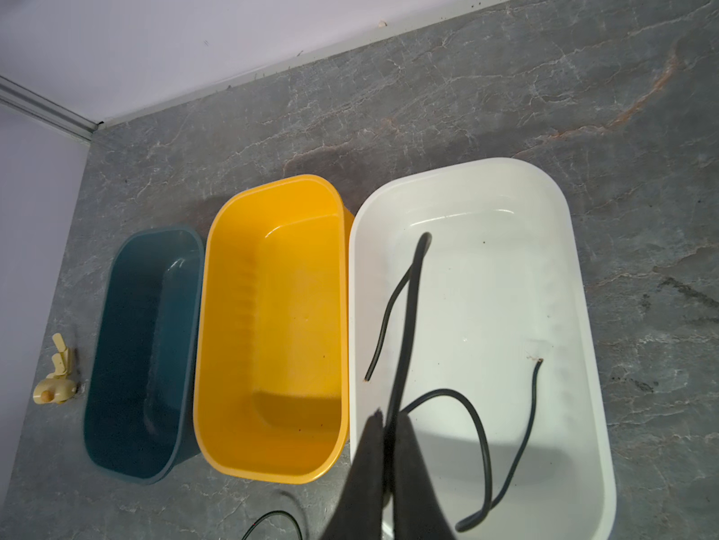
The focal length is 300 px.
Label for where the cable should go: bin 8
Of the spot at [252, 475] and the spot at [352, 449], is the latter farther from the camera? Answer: nope
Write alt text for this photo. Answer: A gripper holds a black cable above a white tub, with yellow and teal tubs beside it on a grey surface.
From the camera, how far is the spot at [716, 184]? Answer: roughly 7.9 in
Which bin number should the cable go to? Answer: Bin 8
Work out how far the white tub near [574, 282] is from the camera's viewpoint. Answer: roughly 7.0 in
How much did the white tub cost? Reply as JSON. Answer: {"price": null, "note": "can't tell from the photo"}
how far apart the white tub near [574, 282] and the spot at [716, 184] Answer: roughly 5.9 in
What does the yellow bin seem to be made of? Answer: Smooth plastic
